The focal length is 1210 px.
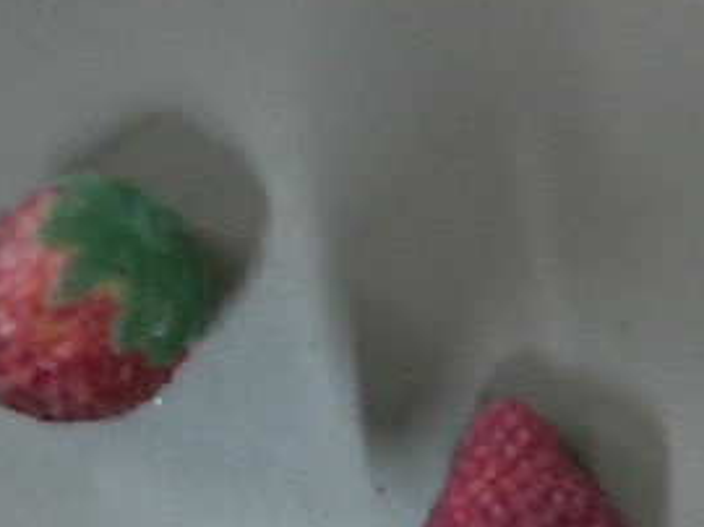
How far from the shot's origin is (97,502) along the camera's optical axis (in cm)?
19.1

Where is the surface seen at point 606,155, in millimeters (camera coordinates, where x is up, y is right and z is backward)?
(15, 35, -164)

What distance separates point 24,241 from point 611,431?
0.085 metres

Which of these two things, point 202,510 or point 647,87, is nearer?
point 647,87

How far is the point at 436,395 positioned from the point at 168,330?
42 mm

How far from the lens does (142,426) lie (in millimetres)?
187

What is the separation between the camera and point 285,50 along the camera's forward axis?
169 mm

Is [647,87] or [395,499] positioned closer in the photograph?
[647,87]

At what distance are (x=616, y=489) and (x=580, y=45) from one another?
6.4 centimetres

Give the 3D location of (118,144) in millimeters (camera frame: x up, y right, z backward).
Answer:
(17, -34, -177)

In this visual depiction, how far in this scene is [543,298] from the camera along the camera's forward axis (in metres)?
0.171

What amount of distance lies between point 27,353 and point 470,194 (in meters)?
0.062

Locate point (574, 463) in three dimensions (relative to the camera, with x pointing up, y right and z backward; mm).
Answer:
(-28, 32, -174)

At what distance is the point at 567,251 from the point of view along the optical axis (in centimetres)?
16.9

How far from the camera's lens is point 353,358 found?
7.02 inches

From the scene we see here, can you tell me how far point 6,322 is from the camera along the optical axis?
0.154 metres

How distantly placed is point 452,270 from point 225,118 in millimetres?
39

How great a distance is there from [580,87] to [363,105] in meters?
0.030

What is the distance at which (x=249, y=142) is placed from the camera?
0.569 ft

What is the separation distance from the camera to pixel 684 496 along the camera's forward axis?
174mm
